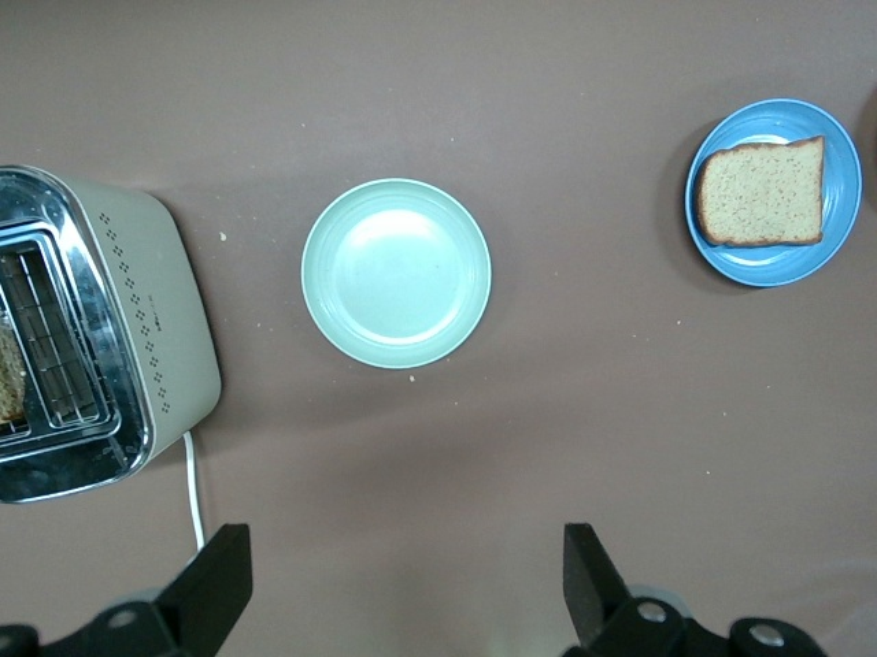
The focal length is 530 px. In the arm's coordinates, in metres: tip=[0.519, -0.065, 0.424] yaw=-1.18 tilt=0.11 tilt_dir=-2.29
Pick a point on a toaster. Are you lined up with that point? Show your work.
Toaster: pixel (102, 308)
Going straight down, the gripper lands at: (415, 320)
Gap right in the image ≈ -0.232 m
Gap up in the image ≈ 0.044 m
Image right, in the arm's axes = (cos(yaw), sin(yaw)) = (cos(-1.18), sin(-1.18)) = (0.381, -0.925)
Image up, in the arm's axes = (-sin(yaw), cos(yaw)) = (0.925, 0.381)
Move = gap right * image right + gap up * image up = -0.232 * (0.381, -0.925) + 0.044 * (0.925, 0.381) = (-0.048, 0.231) m
Goal = tip + move = (0.519, -0.065) + (-0.048, 0.231) = (0.471, 0.166) m
Distance to move = sqrt((-0.048)^2 + 0.231^2) = 0.236 m
Lined up (within 0.02 m)? 0.236 >= 0.02, so no
